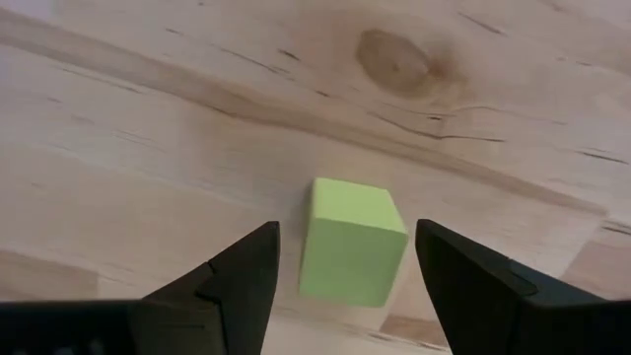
(1) The worktop seen at 148,128 or the lime green cube seen at 352,240: which one is nearer the camera?
Solution: the lime green cube
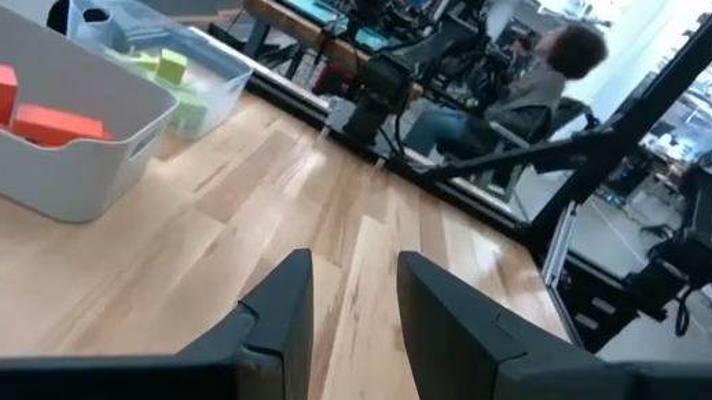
(2) The flat orange bar seen at 58,124 or the spot at pixel 701,96: which one is nearer the camera?
Solution: the flat orange bar seen at 58,124
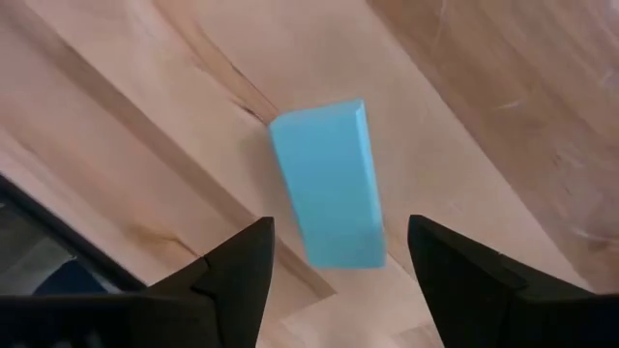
(3) The spot at pixel 11,77 or the single light blue bar seen at 329,184: which one is nearer the camera?
Solution: the single light blue bar seen at 329,184
